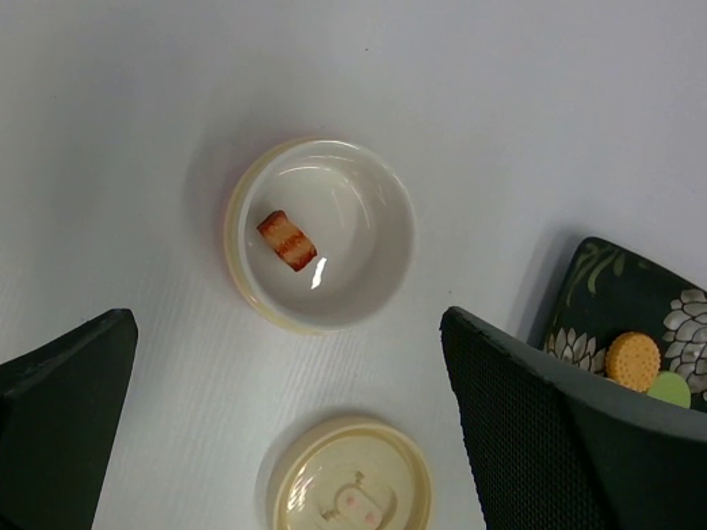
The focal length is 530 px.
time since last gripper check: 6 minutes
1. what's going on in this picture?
a gripper is over a white table with a small white bowl holding a reddish-brown striped piece, a cream round dish nearby, and a dark floral tray with a couple of round things on it off to the right.
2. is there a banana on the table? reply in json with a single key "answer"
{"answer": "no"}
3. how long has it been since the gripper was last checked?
6 minutes
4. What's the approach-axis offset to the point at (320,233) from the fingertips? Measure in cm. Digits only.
14.8
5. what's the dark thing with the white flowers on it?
a floral tray or plate
